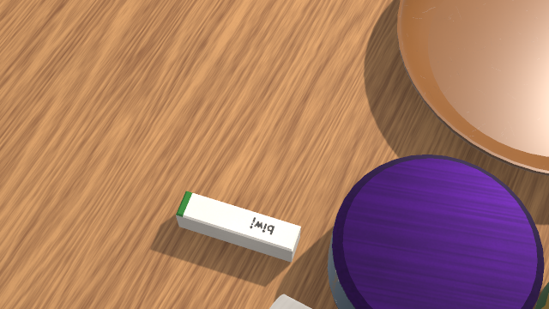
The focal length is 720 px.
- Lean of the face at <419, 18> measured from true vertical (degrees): 58°
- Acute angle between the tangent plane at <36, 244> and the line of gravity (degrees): 90°
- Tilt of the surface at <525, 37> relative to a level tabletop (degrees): 0°
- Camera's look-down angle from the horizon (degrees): 62°
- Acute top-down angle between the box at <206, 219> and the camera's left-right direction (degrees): 18°
